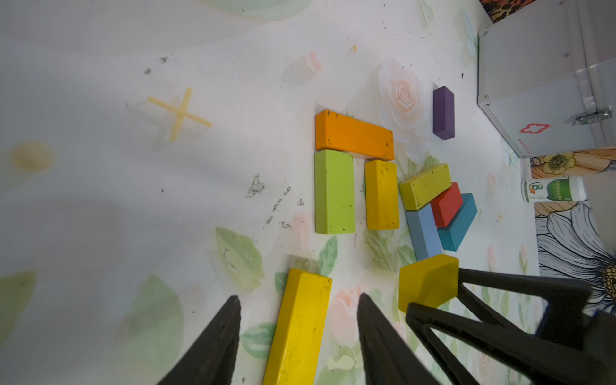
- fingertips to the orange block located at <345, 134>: 0.04 m to the right, 0.04 m up, 0.11 m forward
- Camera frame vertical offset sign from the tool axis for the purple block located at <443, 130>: up
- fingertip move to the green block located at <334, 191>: 0.03 m to the right, 0.01 m up, 0.08 m forward
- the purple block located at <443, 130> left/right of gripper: right
